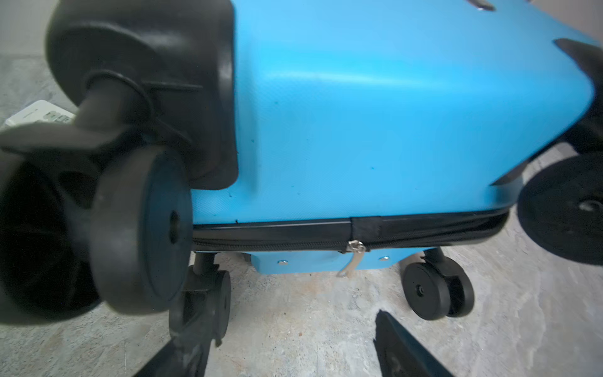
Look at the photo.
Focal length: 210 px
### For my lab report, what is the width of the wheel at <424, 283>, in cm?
5.0 cm

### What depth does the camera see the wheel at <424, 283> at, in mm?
223 mm

